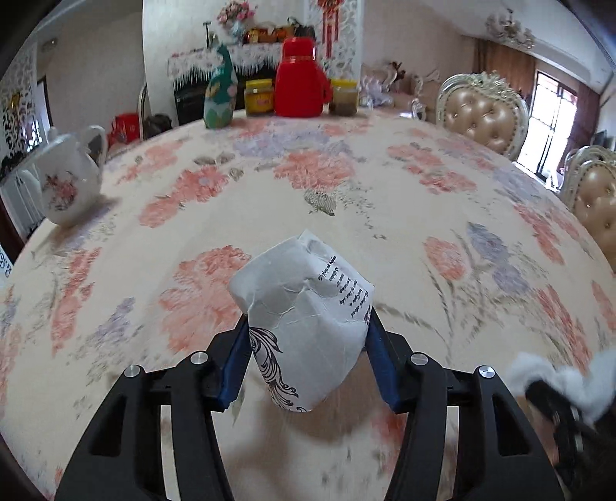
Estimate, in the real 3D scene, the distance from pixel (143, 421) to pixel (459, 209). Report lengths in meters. ~0.353m
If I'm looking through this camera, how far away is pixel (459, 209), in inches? ~10.5in
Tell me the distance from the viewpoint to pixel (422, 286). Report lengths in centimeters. ~18.0cm
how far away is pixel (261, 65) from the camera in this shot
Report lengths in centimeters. ~170.5cm
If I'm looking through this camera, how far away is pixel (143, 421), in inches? ~1.7in
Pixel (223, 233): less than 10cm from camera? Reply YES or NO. NO
